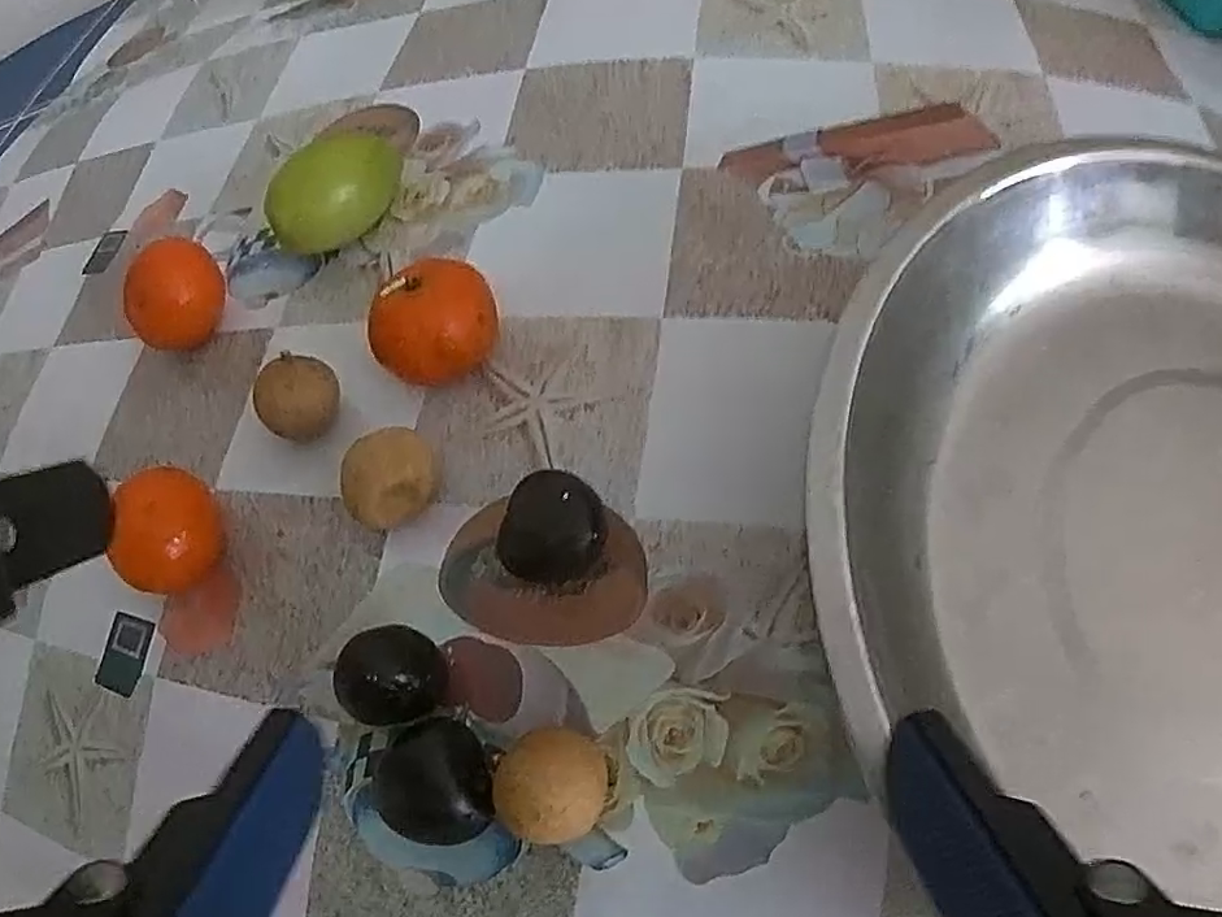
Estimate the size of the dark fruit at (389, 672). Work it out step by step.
Physical size ≈ 2.3 cm
Endpoints: (382, 626), (398, 724)
Size in the image = sqrt((398 - 382)^2 + (724 - 626)^2) = 99 px
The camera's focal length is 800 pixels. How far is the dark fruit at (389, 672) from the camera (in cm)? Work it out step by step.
Depth = focal length * physical size / size in the image = 800 * 2.3 / 99 = 18.6 cm
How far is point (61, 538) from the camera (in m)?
0.119
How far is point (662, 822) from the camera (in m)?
0.167
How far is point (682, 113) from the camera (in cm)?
25.5
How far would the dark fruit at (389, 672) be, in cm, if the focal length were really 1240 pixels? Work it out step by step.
Depth = focal length * physical size / size in the image = 1240 * 2.3 / 99 = 28.8 cm
